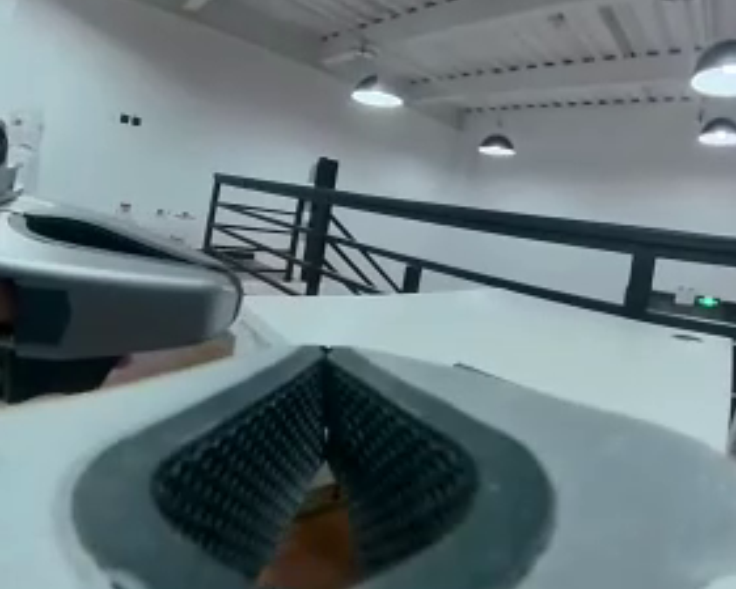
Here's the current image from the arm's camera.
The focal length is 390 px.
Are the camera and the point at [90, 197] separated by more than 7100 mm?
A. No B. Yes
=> A.
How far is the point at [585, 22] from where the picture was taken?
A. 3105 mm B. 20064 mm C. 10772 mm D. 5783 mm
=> A.
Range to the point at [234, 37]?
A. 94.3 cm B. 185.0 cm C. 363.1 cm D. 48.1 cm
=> C.
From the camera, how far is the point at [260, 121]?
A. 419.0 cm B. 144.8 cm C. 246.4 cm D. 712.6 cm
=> A.
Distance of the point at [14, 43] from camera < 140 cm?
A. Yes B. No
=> B.
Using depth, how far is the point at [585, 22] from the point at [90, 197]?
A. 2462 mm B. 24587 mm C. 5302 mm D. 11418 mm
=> C.
